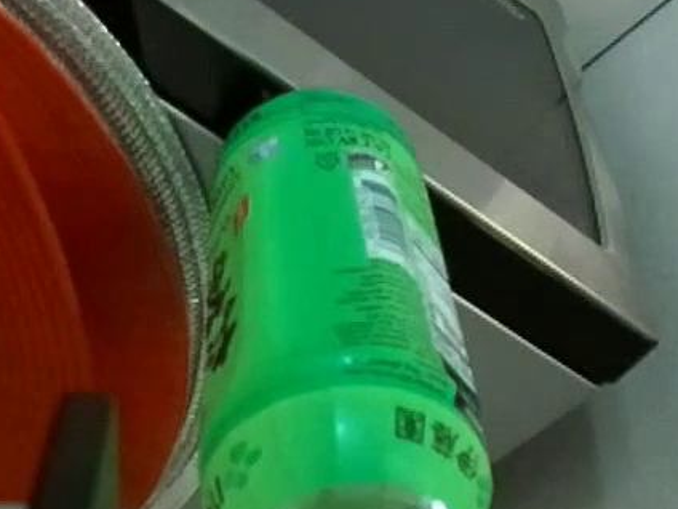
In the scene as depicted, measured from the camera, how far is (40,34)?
0.349 meters

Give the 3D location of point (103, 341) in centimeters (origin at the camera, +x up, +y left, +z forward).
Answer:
(-3.2, 8.6, 41.9)

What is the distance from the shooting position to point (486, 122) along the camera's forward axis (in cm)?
47.7

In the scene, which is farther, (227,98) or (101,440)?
(227,98)

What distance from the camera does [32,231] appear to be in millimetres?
297

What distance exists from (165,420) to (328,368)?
0.648ft

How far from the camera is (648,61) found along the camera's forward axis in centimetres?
67.4

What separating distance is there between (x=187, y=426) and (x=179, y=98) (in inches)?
5.33

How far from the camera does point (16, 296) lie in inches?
12.40

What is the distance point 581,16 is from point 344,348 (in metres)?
0.481

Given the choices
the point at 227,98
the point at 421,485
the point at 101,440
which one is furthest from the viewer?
the point at 227,98

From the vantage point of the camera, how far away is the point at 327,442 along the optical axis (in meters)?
0.244

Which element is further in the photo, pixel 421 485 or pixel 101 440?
pixel 421 485

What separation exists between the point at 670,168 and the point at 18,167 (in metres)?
0.405

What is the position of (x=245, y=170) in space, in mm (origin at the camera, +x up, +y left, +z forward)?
(24, 28, 343)

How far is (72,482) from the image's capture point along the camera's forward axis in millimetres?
127

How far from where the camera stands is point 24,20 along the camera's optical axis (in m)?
0.346

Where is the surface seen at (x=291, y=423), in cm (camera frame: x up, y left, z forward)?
(-3.6, 1.0, 24.9)

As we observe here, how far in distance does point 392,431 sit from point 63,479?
0.125m

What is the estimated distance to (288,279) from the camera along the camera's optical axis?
0.290 metres

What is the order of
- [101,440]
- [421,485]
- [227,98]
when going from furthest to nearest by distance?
[227,98]
[421,485]
[101,440]

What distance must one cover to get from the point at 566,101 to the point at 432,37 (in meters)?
0.095
